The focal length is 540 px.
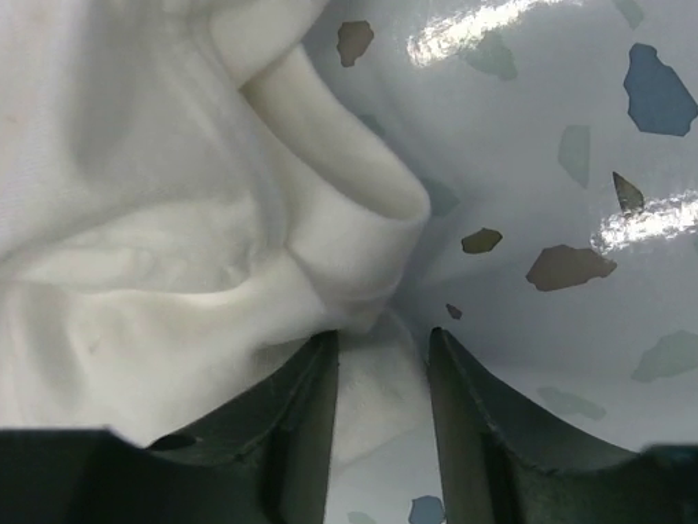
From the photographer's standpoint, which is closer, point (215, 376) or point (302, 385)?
point (302, 385)

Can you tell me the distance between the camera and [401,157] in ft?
0.45

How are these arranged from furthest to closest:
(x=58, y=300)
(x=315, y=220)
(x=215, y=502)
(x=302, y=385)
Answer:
(x=58, y=300), (x=315, y=220), (x=302, y=385), (x=215, y=502)

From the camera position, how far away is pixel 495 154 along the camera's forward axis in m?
0.13

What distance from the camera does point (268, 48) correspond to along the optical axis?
11.6 cm

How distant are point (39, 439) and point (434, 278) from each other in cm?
11.7

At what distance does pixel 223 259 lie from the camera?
119 millimetres

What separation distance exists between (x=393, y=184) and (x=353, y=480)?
0.10 metres

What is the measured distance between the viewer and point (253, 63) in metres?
0.12

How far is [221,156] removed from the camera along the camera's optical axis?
0.11 m

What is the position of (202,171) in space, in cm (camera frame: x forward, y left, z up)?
(10.8, 2.8, 1.8)

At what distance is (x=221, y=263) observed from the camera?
0.12 m

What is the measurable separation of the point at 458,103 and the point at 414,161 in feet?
0.06

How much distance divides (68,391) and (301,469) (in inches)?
3.88

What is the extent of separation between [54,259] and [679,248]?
0.14m

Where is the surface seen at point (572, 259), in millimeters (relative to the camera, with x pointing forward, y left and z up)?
(131, -55, 1)

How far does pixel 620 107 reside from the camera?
0.12 metres

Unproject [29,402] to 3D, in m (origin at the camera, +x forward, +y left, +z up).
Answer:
(0.153, 0.088, -0.039)

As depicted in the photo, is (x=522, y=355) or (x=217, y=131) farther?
(x=522, y=355)

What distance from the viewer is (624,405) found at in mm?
138

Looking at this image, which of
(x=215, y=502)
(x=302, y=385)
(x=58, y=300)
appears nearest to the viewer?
(x=215, y=502)

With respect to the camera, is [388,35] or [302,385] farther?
[388,35]

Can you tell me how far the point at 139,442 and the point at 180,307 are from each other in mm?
39
